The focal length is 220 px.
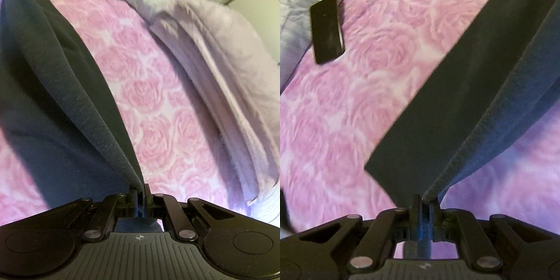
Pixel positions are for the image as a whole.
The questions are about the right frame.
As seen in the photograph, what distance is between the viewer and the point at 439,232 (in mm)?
105

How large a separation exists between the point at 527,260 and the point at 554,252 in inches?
0.44

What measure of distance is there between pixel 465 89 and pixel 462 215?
8.69 inches

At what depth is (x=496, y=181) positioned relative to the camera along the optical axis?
276 mm

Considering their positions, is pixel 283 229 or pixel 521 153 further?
pixel 283 229

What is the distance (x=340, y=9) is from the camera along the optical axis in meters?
0.401

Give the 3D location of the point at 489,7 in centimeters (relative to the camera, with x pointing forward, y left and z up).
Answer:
(28.9, -10.7, 21.6)

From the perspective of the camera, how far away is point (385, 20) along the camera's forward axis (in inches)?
14.26

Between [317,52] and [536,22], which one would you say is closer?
[536,22]

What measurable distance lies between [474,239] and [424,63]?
11.86 inches

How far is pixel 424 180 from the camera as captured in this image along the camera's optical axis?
11.97 inches

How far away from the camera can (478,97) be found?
28.2 centimetres

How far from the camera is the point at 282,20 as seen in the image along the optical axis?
1.158 feet

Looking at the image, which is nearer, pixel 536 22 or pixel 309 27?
pixel 536 22

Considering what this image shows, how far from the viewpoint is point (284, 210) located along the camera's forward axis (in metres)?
0.410

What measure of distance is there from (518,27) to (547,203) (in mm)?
257

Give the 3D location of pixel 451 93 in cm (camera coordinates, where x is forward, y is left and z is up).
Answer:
(29.9, -4.3, 6.5)

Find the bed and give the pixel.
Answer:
(343, 113)
